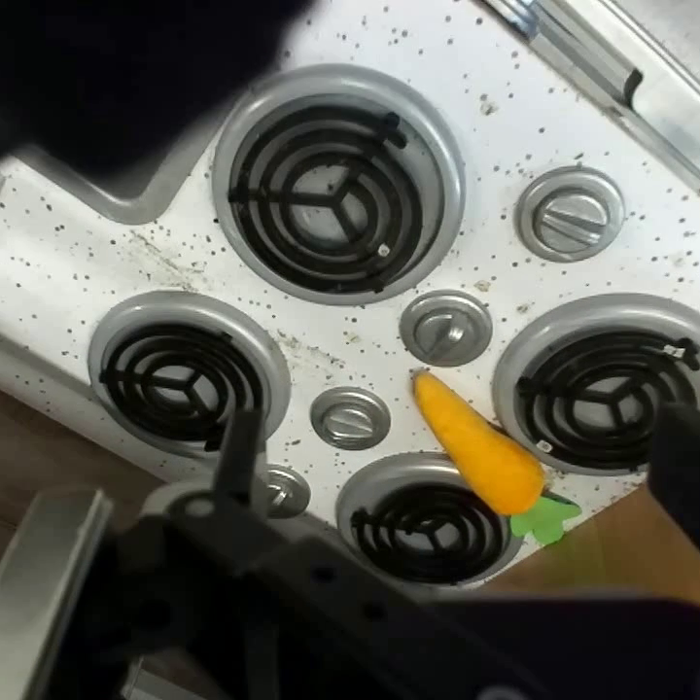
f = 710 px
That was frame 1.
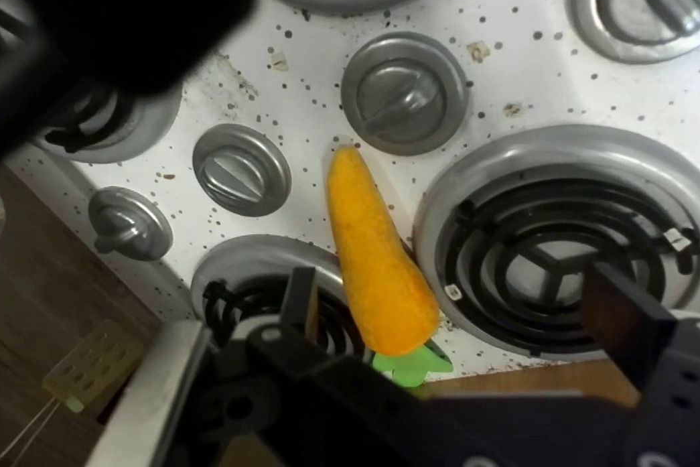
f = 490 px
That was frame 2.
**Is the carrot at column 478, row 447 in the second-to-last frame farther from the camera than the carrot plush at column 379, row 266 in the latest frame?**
yes

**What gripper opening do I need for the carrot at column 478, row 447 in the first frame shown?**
approximately 3.8 centimeters

